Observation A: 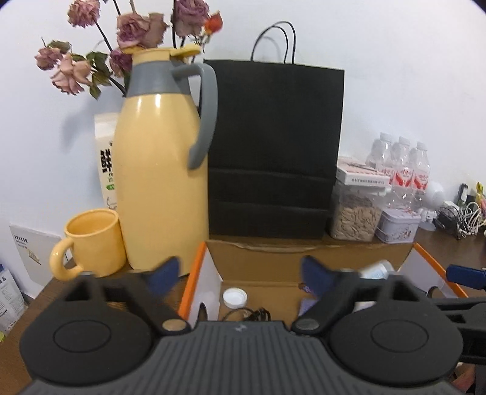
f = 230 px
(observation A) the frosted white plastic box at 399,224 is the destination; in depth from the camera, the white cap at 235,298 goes farther
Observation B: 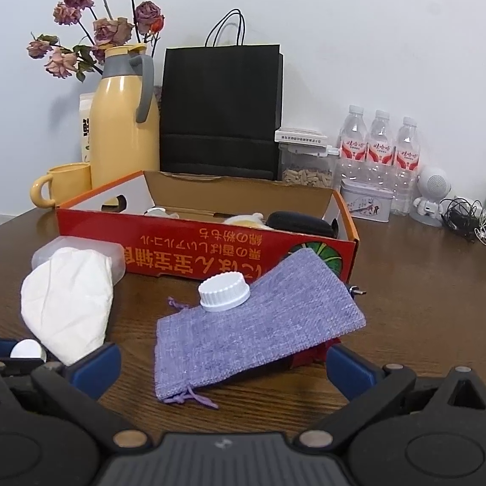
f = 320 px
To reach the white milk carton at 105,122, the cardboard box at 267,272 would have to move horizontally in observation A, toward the left.
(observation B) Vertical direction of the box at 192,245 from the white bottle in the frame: down
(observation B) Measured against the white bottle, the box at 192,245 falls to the left in the image.
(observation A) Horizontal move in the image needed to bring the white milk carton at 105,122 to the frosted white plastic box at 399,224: right.
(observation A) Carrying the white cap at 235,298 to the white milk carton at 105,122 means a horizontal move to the left in the frame.
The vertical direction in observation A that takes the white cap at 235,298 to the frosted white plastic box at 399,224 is up.
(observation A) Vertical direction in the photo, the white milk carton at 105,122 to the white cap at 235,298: down.
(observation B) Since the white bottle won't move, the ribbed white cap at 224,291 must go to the right in the image to meet it.
